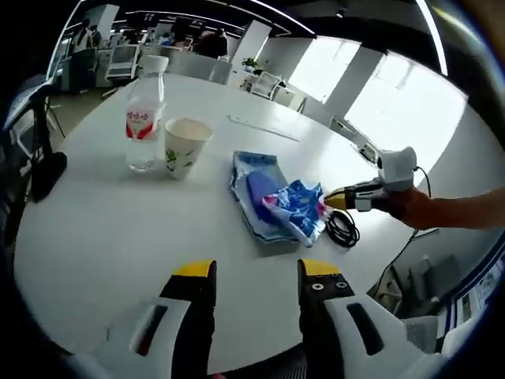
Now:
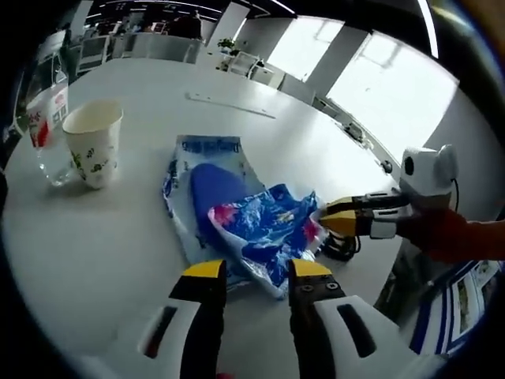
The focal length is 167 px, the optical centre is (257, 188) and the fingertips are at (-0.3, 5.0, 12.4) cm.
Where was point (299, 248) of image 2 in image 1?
[314, 219]
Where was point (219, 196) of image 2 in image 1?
[265, 192]
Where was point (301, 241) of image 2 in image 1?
[315, 215]
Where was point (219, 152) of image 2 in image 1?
[263, 164]
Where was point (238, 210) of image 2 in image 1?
[277, 198]
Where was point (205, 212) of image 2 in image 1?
[259, 200]
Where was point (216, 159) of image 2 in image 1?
[261, 169]
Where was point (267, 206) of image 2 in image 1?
[292, 195]
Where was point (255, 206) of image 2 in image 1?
[285, 195]
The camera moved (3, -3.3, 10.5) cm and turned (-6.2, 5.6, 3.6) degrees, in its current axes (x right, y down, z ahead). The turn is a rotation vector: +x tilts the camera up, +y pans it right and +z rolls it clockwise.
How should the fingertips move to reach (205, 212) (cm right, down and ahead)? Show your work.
Match in image 1: (259, 200)
Lens distortion: small
With the camera's turn undone = (259, 200) rotated by (6.2, -5.6, -3.6) degrees = (243, 182)
Shift in x = 243 - 205 = 38 px
Pixels from centre = 243 - 257 = -14 px
Depth = (focal length × move right - pixels from centre × move ahead) / shift = (167 × 3 - (-14) × 10.5) / 38 = (501 - (-147)) / 38 = 648 / 38 = 17.1 cm
Right of the camera ≈ -5.5 cm
Down from the camera ≈ 2.5 cm
Offset = (right, down, depth) - fingertips = (-5.5, 2.5, 17.1) - (-0.3, 5.0, 12.4) = (-5.2, -2.5, 4.7) cm
If I closed now, would that point be between the fingertips? no
